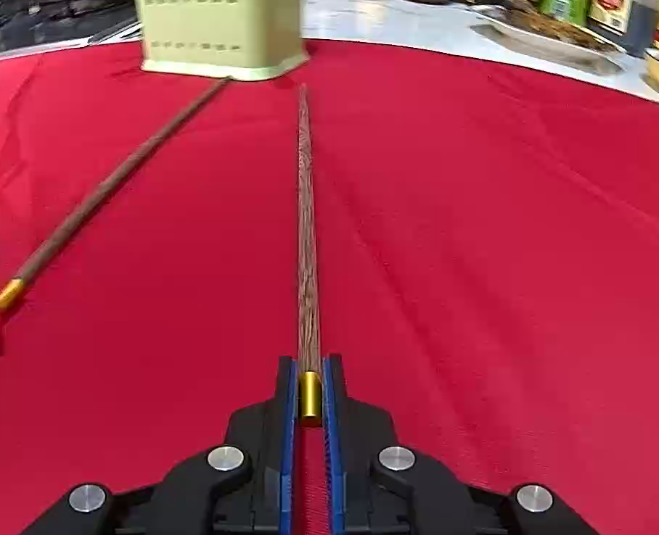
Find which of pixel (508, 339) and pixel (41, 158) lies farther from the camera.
pixel (41, 158)
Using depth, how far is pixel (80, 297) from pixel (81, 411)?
~5.2 cm
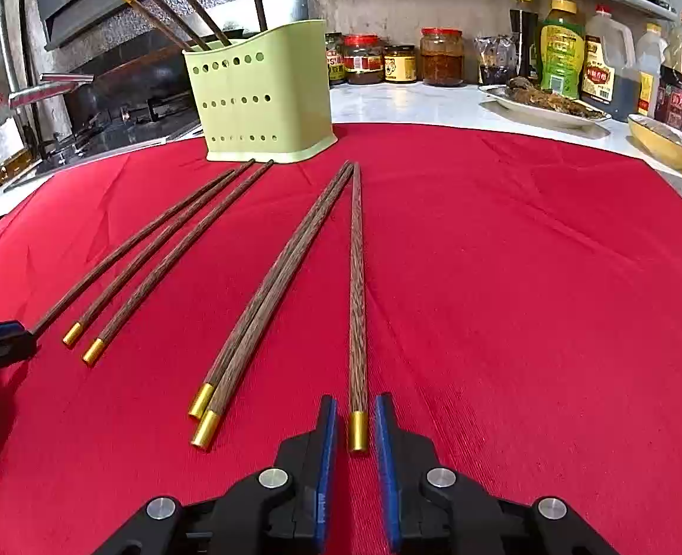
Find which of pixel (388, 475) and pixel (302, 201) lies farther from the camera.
pixel (302, 201)
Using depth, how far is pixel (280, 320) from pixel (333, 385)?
~4.7 cm
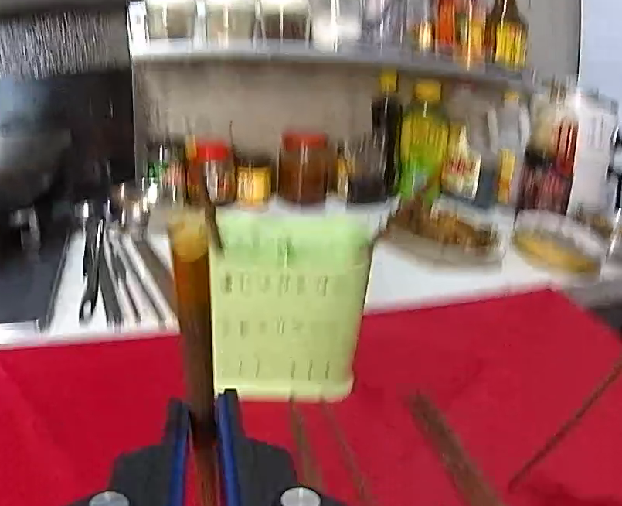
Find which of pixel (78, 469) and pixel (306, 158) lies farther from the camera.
pixel (306, 158)
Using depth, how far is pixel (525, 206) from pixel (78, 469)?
~91.5 cm
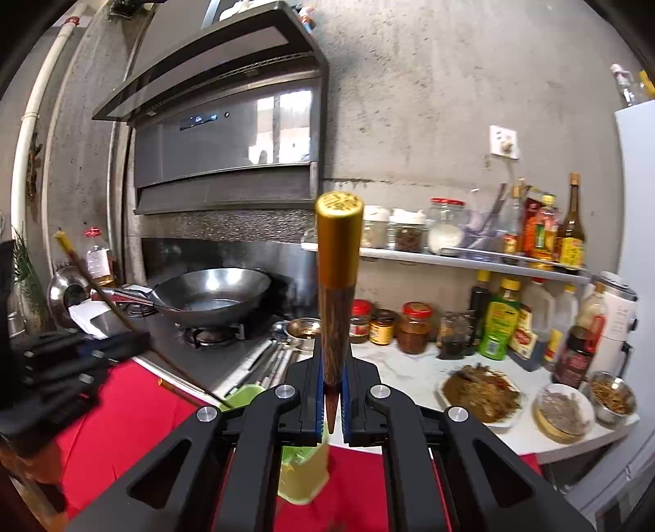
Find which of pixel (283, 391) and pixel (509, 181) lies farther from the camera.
pixel (509, 181)
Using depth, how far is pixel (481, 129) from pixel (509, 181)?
~16.4 cm
